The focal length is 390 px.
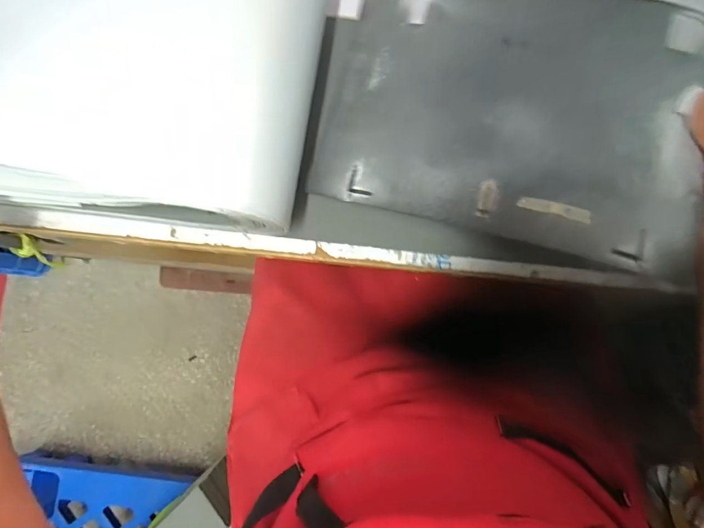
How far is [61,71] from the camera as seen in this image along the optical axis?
0.462 m

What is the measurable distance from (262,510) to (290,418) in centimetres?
8.7

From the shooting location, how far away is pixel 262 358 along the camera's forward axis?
446 mm

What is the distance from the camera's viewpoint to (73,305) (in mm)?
1135

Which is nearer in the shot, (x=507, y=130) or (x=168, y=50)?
(x=507, y=130)

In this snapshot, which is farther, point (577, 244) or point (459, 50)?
point (459, 50)

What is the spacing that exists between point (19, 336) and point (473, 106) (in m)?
1.349

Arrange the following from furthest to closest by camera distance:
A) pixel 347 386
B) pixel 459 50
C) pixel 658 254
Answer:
pixel 347 386 > pixel 459 50 > pixel 658 254

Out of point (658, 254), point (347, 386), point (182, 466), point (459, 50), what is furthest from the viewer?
point (182, 466)

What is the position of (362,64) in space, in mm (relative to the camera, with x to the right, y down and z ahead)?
(11, -204, 403)

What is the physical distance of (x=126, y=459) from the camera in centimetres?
109.0

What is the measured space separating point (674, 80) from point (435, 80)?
189mm

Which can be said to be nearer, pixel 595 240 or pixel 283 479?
pixel 595 240

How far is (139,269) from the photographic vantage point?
1.137 metres

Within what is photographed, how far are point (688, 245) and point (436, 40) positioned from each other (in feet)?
0.943

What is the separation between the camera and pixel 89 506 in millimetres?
972

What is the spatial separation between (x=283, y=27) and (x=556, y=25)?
24.9cm

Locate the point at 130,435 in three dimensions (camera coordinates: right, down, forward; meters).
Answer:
(-0.624, 0.486, 1.100)

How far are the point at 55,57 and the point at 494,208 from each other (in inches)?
20.37

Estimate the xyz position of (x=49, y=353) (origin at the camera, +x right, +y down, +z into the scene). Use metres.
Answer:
(-0.863, 0.255, 1.123)

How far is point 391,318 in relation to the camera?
1.583 feet

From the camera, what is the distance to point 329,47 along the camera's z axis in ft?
1.425

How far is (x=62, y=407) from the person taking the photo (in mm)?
1108
